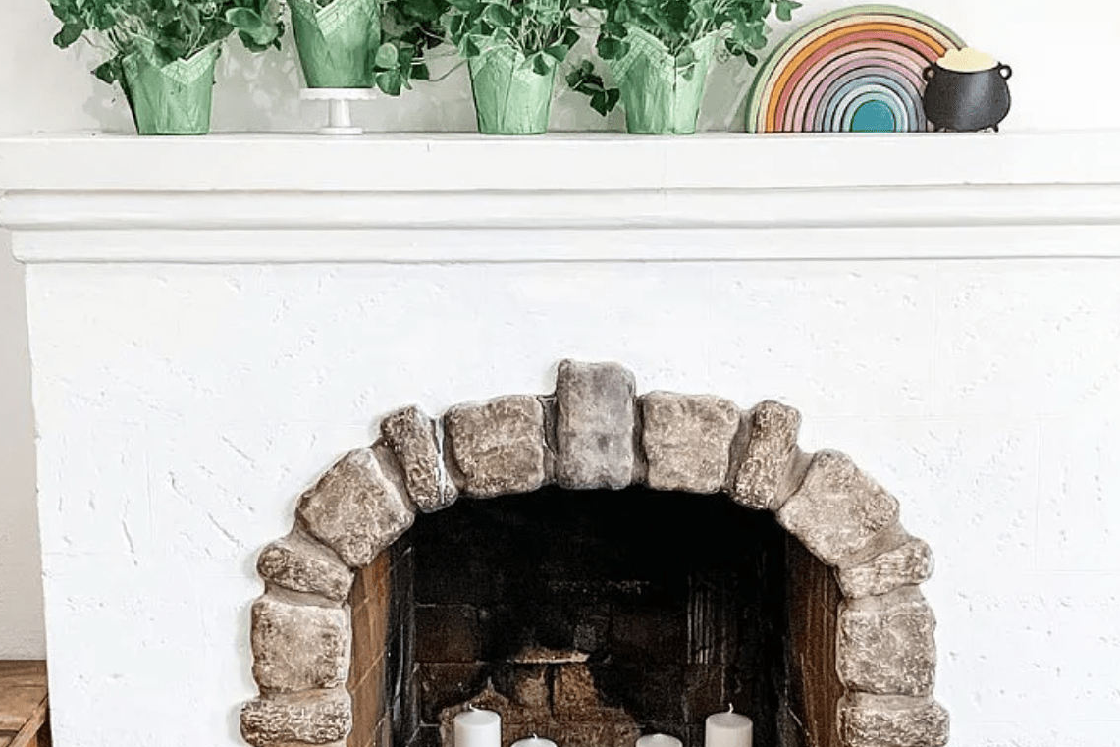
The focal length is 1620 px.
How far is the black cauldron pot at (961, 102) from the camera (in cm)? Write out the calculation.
Endpoints: (922, 97), (1010, 97)
Real span ≈ 13.0 cm
Apparent span = 1010 − 922 = 88 px
Distance from the camera = focal length × real span / apparent span = 1620 × 13.0 / 88 = 239.3 cm
